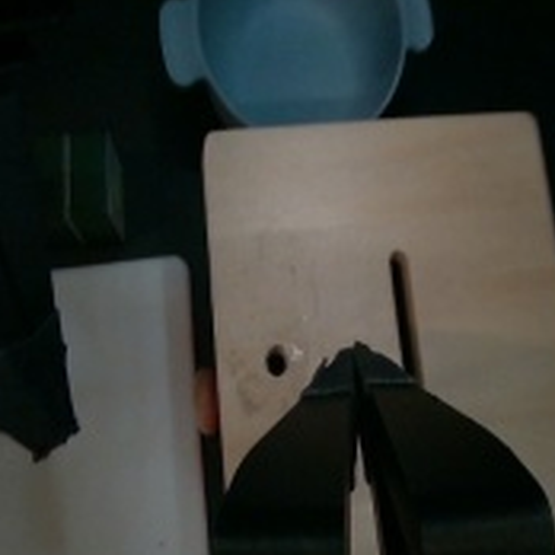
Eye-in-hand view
How far from the camera would you say the surface at (x=180, y=100) is? Roughly is fine.
Maybe 33 centimeters.
What depth does the camera see the surface at (x=320, y=352) at? Roughly is fine.
19 centimeters, roughly.
Compare the depth of the surface at (x=65, y=205) and the surface at (x=508, y=511); which is closer to the camera?
The surface at (x=508, y=511), by the look of it.
Estimate the distance from the camera to the surface at (x=451, y=524). Roughly is fine.
Close to 7 centimeters.
Estimate the distance that separates the surface at (x=393, y=342) and the surface at (x=180, y=100). Roughly is fine.
Around 20 centimeters, point to point.
